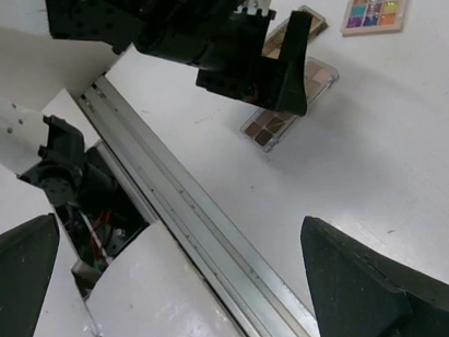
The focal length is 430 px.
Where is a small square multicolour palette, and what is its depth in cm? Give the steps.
Location: (375, 7)
Opposite edges: (346, 11), (407, 6)
Apparent span = √((407 − 346)² + (11 − 6)²) = 61 px
Actual span ≈ 7.2 cm
Distance = focal length × actual span ÷ apparent span = 430 × 7.2 ÷ 61 = 50.8 cm
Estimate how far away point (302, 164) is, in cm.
48.7
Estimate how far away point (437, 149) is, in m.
0.416
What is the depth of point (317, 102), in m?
0.513
